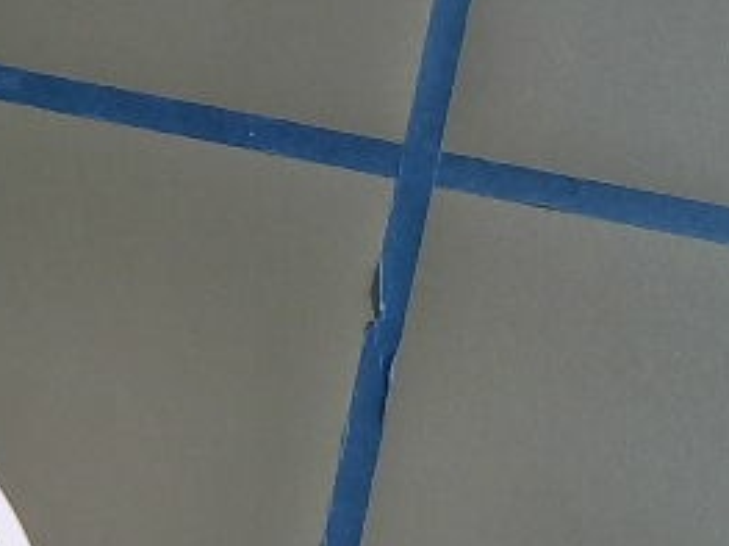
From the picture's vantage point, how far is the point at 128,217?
0.359 metres

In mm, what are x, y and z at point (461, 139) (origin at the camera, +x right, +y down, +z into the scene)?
(27, -37, 357)

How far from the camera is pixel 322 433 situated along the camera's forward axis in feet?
1.176

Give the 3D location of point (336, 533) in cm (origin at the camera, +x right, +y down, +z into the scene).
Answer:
(-0.8, 7.1, 35.9)

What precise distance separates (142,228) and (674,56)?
155 millimetres

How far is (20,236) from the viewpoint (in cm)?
36.0

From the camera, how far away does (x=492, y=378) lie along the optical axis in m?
0.358

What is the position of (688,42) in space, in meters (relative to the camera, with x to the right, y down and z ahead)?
(0.089, -0.063, 0.355)

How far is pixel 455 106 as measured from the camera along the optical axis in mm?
357

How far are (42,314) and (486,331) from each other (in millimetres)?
124

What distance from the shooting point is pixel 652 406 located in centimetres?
35.7

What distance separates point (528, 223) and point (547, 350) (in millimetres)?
35

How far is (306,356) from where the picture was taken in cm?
35.8

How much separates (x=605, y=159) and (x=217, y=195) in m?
0.108

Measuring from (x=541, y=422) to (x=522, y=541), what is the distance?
0.106 feet

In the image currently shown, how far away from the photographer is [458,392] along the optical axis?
1.174 ft

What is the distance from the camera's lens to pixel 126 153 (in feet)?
1.177

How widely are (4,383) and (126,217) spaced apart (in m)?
0.058
